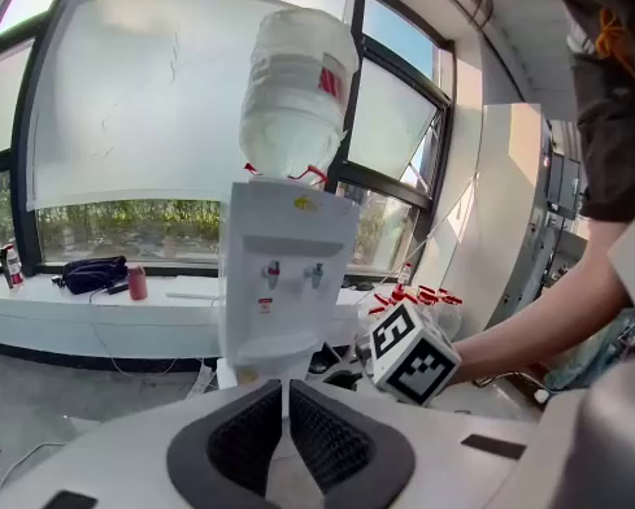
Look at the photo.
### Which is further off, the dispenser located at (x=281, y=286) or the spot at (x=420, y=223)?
I think the spot at (x=420, y=223).

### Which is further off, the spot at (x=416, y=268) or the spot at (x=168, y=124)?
I think the spot at (x=416, y=268).

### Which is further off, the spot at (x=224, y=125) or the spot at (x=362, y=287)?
I think the spot at (x=362, y=287).

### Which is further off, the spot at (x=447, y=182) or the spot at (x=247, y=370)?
I think the spot at (x=447, y=182).

